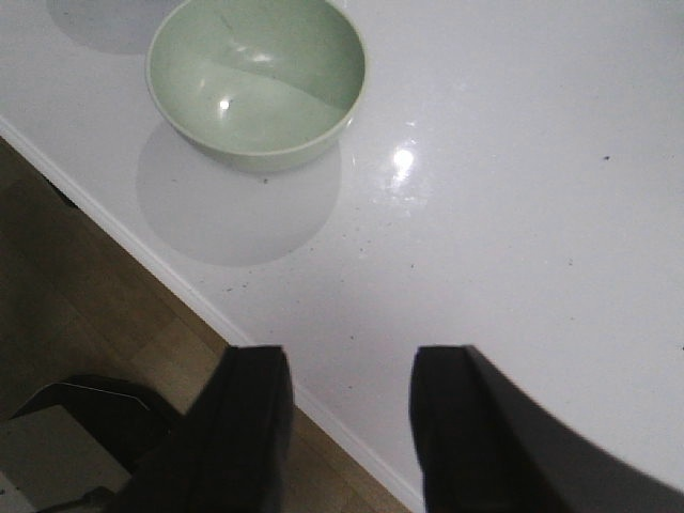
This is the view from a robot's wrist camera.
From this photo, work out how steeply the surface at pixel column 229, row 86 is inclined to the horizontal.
Roughly 28 degrees.
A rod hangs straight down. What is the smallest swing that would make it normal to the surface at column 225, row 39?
Roughly 69 degrees.
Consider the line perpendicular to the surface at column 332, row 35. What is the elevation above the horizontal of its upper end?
Roughly 9 degrees.
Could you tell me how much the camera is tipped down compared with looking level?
Roughly 67 degrees.
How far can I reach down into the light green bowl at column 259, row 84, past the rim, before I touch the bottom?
Roughly 0.056m.
